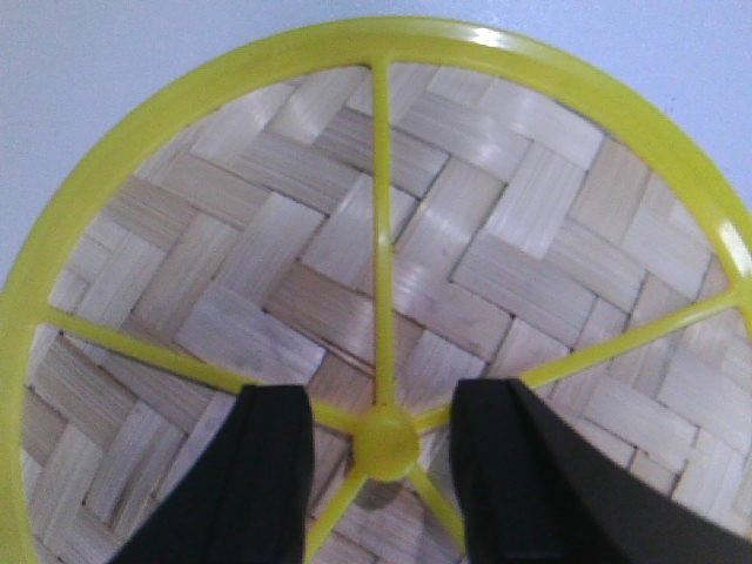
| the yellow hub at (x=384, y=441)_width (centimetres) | 1.4 |
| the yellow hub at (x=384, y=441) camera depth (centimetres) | 12.1 |
